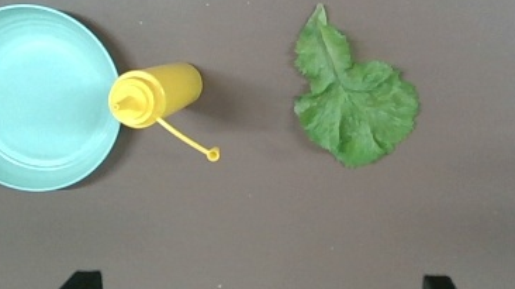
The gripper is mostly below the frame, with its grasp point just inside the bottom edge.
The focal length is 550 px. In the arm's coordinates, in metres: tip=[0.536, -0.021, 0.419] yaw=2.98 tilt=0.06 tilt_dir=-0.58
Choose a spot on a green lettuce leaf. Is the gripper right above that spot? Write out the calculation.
Green lettuce leaf: at (352, 102)
Going straight down, the gripper lands at: (309, 109)
Gap right in the picture ≈ 0.044 m
Gap up in the picture ≈ 0.007 m
Picture right, in the arm's axes = (cos(yaw), sin(yaw)) = (cos(2.98), sin(2.98)) = (-0.987, 0.161)
Picture up, in the arm's axes = (-sin(yaw), cos(yaw)) = (-0.161, -0.987)
Move = gap right × picture right + gap up × picture up = 0.044 × (-0.987, 0.161) + 0.007 × (-0.161, -0.987) = (-0.045, 0.000) m
Goal = tip + move = (0.536, -0.021) + (-0.045, 0.000) = (0.491, -0.021) m
Distance to move = √((-0.045)² + 0.000²) = 0.045 m
Lined up (within 0.02 m)? 0.045 ≥ 0.02, so no
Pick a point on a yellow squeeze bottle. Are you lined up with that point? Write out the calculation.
Yellow squeeze bottle: at (161, 96)
Going straight down, the gripper lands at: (309, 109)
Gap right in the picture ≈ -0.118 m
Gap up in the picture ≈ 0.027 m
Picture right, in the arm's axes = (cos(yaw), sin(yaw)) = (cos(2.98), sin(2.98)) = (-0.987, 0.161)
Picture up, in the arm's axes = (-sin(yaw), cos(yaw)) = (-0.161, -0.987)
Move = gap right × picture right + gap up × picture up = -0.118 × (-0.987, 0.161) + 0.027 × (-0.161, -0.987) = (0.112, -0.046) m
Goal = tip + move = (0.536, -0.021) + (0.112, -0.046) = (0.648, -0.067) m
Distance to move = √(0.112² + (-0.046)²) = 0.121 m
Lined up (within 0.02 m)? 0.121 ≥ 0.02, so no
